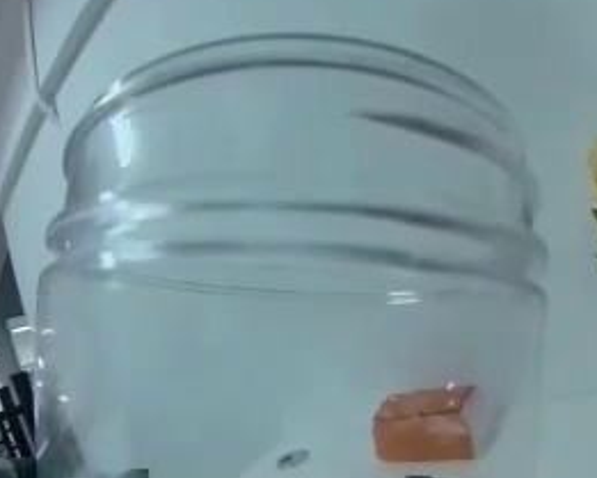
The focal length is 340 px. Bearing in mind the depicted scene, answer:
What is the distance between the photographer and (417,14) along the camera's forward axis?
50.2 centimetres

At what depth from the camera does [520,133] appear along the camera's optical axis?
43.3 cm

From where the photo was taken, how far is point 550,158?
41.2cm

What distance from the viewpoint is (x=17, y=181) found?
1.500 meters

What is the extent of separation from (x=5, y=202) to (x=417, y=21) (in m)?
2.154

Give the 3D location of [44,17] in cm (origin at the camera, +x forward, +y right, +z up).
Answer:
(113.2, -100.9, 95.7)

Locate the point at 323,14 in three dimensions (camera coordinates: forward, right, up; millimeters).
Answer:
(591, 48, 408)

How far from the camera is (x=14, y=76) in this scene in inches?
52.03

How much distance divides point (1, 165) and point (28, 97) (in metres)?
0.536

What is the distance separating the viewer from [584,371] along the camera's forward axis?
15.07 inches

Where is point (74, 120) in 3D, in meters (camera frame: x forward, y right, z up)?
(1.088, -0.782, 0.447)

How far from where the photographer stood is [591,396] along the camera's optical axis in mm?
373

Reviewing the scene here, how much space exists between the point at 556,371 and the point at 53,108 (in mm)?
1678

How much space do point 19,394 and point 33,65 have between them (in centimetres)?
266.1

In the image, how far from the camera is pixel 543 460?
0.302 meters

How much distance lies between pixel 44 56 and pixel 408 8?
134.5cm

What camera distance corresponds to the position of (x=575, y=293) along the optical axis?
0.395 metres

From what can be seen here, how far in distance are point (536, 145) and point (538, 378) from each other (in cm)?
32.2
